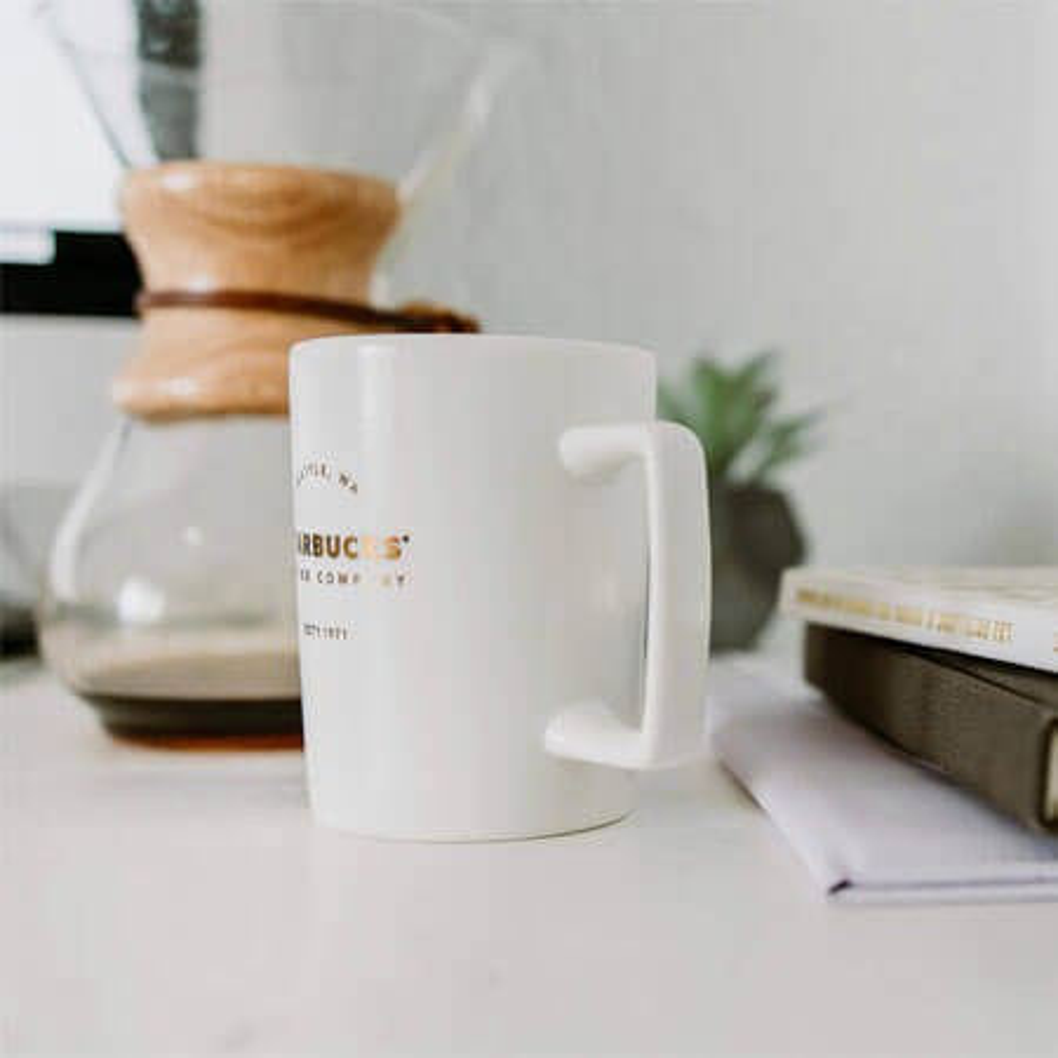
sensor-to-gray plant pot distance (centimetres) ... 73.3
sensor-to-mug handle distance (centimetres) ... 39.0
sensor-to-white mug distance (centimetres) ... 40.5
sensor-to-succulent plant at (744, 485) distance (centimetres) ... 73.7
sensor-to-mug rim distance (centimetres) ... 40.2
sensor-to-point at (852, 600) distance (centimetres) ... 47.4
the point at (809, 175) camera distance (centimetres) ... 83.4
